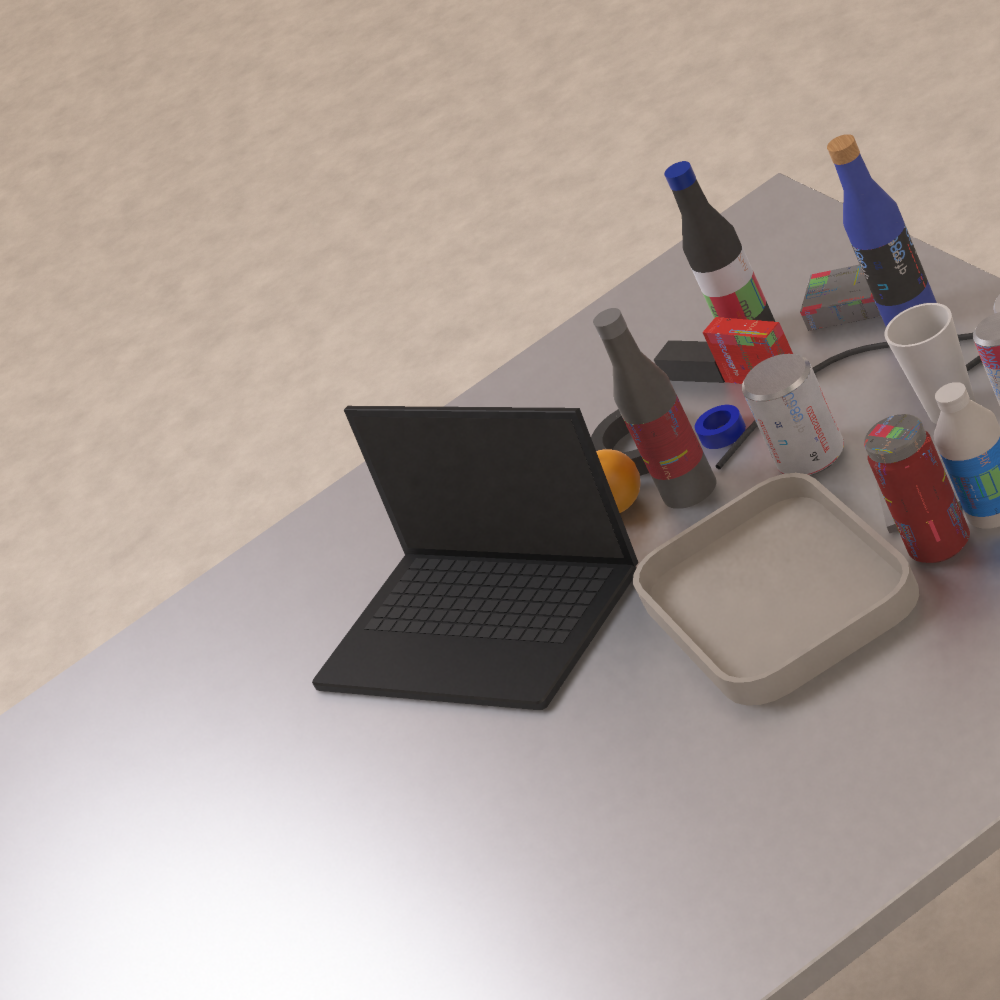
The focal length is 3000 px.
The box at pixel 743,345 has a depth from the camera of 11 ft.
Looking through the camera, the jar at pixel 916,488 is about 9 ft away.
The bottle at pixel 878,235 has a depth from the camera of 10 ft.
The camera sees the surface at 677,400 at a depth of 10 ft.
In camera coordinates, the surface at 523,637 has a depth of 10 ft.
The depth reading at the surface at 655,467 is 10 ft.
